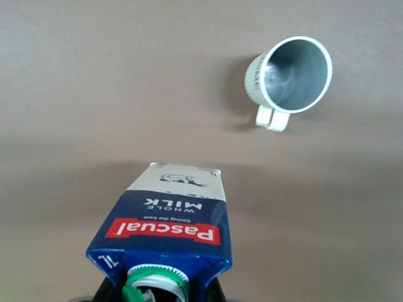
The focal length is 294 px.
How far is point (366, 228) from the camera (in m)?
0.495
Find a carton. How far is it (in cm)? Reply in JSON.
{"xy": [165, 235], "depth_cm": 14.0}
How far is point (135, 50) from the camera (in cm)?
41.2
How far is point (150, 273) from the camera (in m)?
0.127
